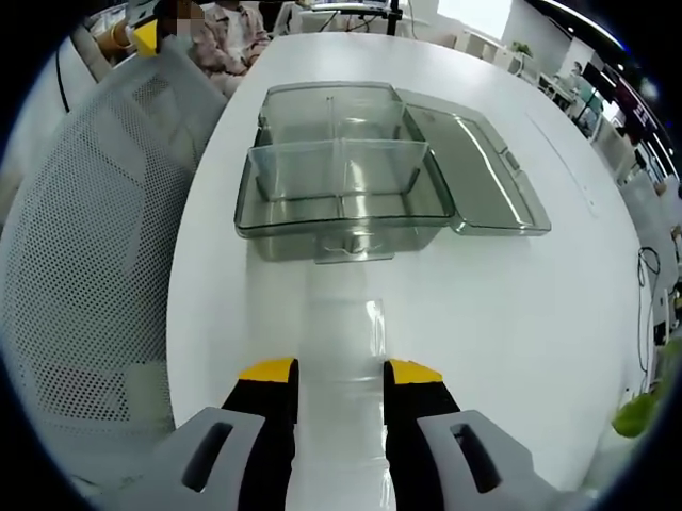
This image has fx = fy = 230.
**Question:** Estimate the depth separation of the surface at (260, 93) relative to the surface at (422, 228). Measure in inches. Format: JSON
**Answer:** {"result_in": 5.0}

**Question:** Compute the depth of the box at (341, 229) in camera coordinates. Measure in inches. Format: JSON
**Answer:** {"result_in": 4.1}

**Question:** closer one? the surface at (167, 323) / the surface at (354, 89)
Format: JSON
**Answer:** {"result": "surface at (167, 323)"}

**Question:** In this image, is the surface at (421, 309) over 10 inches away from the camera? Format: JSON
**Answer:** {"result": false}

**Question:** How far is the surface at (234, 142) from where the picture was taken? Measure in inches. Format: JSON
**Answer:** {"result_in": 7.6}

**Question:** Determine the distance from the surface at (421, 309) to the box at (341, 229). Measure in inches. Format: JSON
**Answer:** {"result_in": 2.9}

